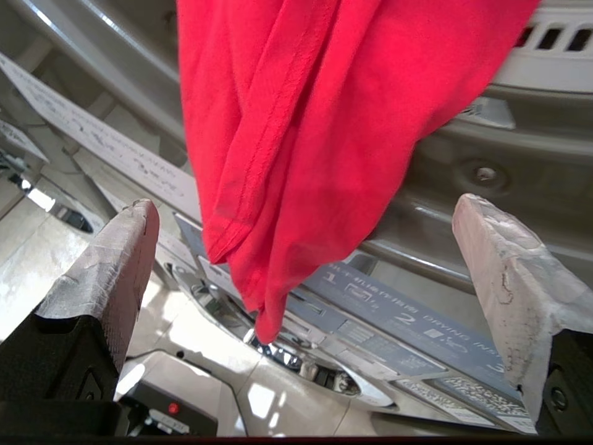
The estimated depth of the point at (x=438, y=72) from the camera is fourteen centimetres.
Between the point at (x=516, y=36) and the point at (x=282, y=224), the one closer to the camera is the point at (x=516, y=36).
The point at (x=420, y=78) and the point at (x=307, y=26) are four centimetres apart.
Seen from the camera, the point at (x=170, y=241) lies further off than the point at (x=420, y=78) by about forty centimetres.
Looking through the camera, the point at (x=307, y=26) is about fourteen centimetres away.
The distance from the camera to the point at (x=270, y=377) comes out to one hundred thirty-three centimetres.
